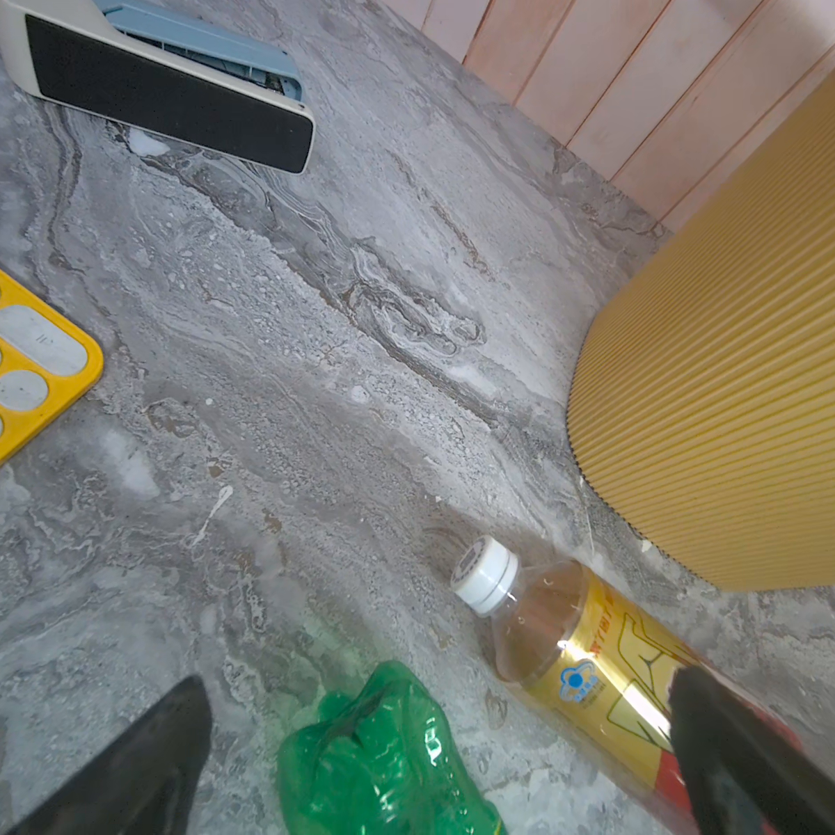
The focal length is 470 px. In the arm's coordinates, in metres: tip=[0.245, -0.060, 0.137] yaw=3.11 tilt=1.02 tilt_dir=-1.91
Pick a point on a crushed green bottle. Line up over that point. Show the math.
Crushed green bottle: at (372, 775)
Spot straight below the gripper: (301, 700)
Offset right in the image ≈ 0.015 m
Offset up in the image ≈ -0.021 m
Image right, in the arm's axes = (cos(yaw), sin(yaw)) = (cos(3.11), sin(3.11)) = (-1.000, 0.032)
Image up, in the arm's axes = (-sin(yaw), cos(yaw)) = (-0.032, -1.000)
Move = offset right * image right + offset up * image up = 0.015 * (-1.000, 0.032) + (-0.021) * (-0.032, -1.000) = (-0.014, 0.021) m
Target = tip + move = (0.245, -0.060) + (-0.014, 0.021) = (0.231, -0.039) m
Distance to move = sqrt((-0.014)^2 + 0.021^2) = 0.025 m
Lined up to begin with (within 0.02 m)? 0.025 >= 0.02, so no
